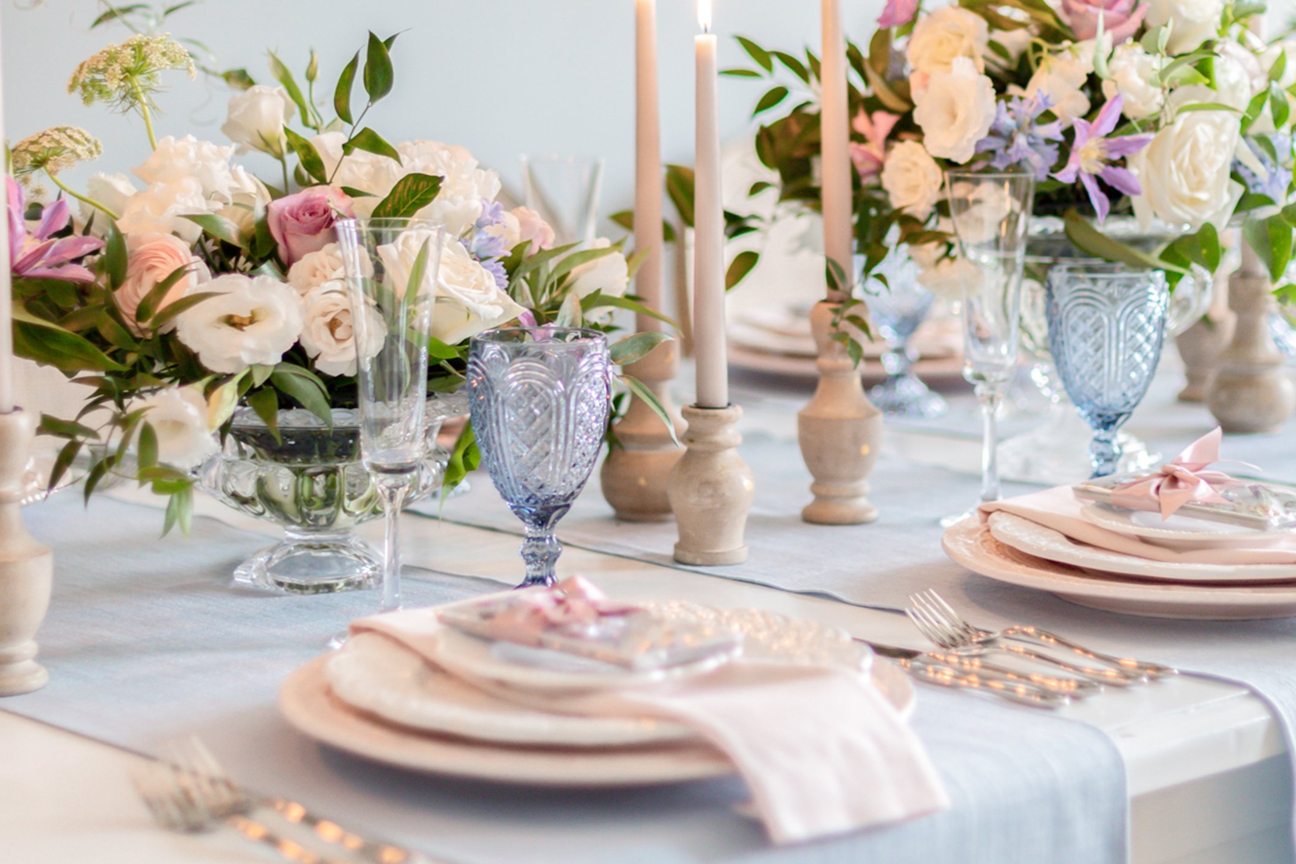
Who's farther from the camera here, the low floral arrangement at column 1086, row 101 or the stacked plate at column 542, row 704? the low floral arrangement
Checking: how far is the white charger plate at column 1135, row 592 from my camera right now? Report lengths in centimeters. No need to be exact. 174 cm
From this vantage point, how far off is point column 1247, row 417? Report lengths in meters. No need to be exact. 2.41 m
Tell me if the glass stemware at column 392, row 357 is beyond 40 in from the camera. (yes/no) yes
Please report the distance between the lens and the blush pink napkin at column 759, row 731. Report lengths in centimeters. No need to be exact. 144 cm
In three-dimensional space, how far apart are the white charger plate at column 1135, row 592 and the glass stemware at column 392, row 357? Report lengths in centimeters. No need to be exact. 46 cm
